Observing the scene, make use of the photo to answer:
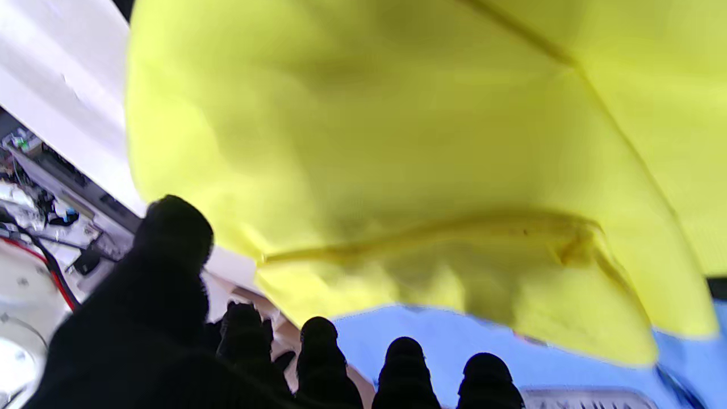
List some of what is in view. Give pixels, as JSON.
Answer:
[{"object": "yellow fabric", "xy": [397, 141]}]

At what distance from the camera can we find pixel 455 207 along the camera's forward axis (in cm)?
12.4

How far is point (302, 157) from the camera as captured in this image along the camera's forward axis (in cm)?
14.1

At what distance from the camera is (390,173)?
0.435ft
